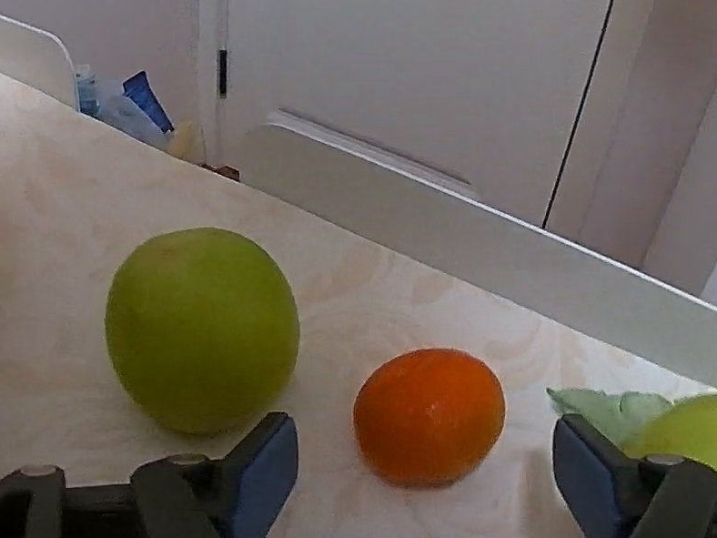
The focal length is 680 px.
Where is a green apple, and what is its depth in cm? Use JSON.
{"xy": [201, 325], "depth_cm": 15.6}
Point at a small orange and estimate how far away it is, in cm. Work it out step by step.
Location: (429, 411)
Endpoints: (356, 432), (504, 402)
Span in the image = √((504 − 356)² + (432 − 402)²) = 151 px
Real span ≈ 3.9 cm
Distance = focal length × real span ÷ span in the image = 680 × 3.9 ÷ 151 = 17.6 cm
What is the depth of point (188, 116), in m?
1.47
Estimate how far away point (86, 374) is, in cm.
18.5
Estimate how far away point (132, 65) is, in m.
1.24
